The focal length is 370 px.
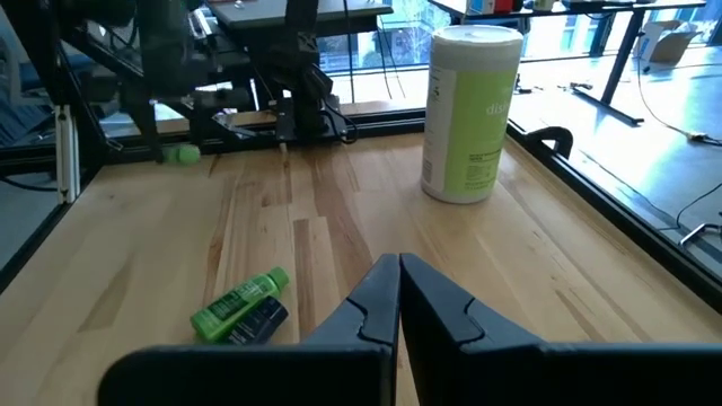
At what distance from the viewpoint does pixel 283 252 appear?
17.10 inches

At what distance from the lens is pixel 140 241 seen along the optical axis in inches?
17.73

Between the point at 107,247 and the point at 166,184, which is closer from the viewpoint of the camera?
the point at 107,247

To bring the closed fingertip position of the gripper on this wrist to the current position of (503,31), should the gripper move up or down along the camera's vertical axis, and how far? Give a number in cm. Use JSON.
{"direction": "up", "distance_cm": 21.8}

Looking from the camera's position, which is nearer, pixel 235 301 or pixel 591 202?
pixel 235 301

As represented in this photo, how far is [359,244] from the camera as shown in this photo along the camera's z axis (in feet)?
1.456

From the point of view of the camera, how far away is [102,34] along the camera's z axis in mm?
525

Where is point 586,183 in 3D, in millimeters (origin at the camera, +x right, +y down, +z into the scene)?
(310, -27, 516)

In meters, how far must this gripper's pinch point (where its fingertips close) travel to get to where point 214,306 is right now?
0.289

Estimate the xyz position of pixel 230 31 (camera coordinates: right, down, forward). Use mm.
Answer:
(-351, -435, 920)

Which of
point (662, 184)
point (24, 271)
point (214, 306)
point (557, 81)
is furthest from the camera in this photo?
point (557, 81)

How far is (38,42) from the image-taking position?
48.9 cm

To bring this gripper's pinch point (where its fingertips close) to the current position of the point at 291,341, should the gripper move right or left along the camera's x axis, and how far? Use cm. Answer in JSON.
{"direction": "left", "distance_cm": 8.2}

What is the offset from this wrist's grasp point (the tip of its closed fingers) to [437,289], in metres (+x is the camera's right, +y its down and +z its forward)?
(0.004, 0.000, -0.031)

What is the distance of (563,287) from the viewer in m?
0.385

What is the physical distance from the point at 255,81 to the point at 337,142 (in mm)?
436

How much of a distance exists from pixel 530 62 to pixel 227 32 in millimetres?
3521

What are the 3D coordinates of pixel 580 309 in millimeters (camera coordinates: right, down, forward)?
(211, 107, 360)

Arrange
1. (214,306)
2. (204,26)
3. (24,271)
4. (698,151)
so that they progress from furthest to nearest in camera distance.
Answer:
(698,151)
(204,26)
(24,271)
(214,306)

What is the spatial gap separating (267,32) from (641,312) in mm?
912

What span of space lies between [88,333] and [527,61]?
13.388 feet

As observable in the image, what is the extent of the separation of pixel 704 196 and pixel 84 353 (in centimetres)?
259.2

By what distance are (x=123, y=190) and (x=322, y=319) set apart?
40.1cm

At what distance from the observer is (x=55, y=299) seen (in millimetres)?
378

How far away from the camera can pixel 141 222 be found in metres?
0.481

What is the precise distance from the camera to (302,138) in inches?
25.42

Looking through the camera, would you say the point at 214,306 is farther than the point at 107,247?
No
